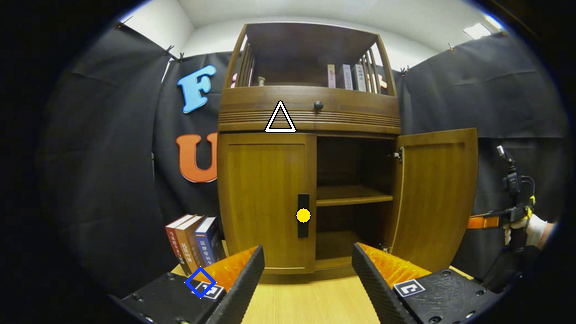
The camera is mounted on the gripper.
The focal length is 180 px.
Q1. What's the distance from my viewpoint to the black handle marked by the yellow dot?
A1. around 45 cm

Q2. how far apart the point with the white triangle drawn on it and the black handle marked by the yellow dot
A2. around 30 cm

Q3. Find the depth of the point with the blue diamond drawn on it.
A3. around 7 cm

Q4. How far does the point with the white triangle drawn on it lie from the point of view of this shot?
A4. around 45 cm

